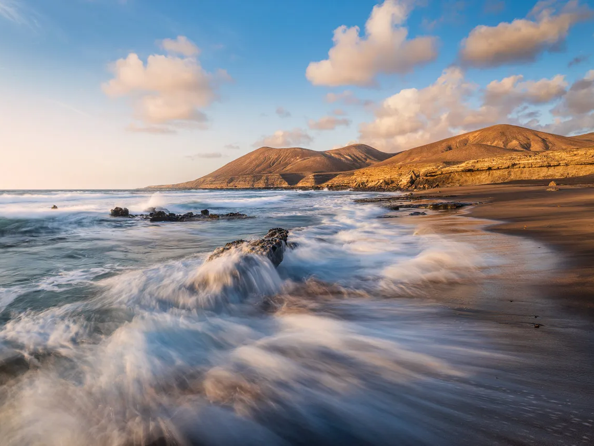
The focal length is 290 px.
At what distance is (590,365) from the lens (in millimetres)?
2002

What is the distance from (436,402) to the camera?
6.61ft

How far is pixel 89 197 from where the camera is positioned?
124 feet

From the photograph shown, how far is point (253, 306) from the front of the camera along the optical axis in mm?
4136

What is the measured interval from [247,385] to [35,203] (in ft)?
106

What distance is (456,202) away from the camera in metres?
17.2

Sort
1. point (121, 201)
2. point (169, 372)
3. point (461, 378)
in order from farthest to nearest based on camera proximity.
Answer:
1. point (121, 201)
2. point (169, 372)
3. point (461, 378)

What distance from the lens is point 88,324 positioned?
357 centimetres

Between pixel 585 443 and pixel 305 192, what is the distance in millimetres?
56199

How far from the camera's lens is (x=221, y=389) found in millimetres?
2352

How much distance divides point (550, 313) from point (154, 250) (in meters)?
8.36

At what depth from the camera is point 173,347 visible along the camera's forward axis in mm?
3120

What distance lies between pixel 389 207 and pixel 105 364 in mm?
16430

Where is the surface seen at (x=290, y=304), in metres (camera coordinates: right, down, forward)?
(-0.09, 1.17, 4.14)

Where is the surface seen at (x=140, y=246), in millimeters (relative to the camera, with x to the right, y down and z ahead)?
(-4677, 696, 8700)

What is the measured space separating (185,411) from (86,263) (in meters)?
6.08

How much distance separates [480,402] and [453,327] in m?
1.13

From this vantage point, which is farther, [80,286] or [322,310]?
[80,286]

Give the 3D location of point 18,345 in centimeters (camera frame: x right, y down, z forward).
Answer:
(-298, 131, 313)

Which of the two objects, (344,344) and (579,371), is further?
(344,344)

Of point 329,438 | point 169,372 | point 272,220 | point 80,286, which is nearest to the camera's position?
point 329,438

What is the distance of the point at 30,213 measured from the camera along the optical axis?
15.6 metres

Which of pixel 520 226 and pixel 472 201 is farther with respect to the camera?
pixel 472 201
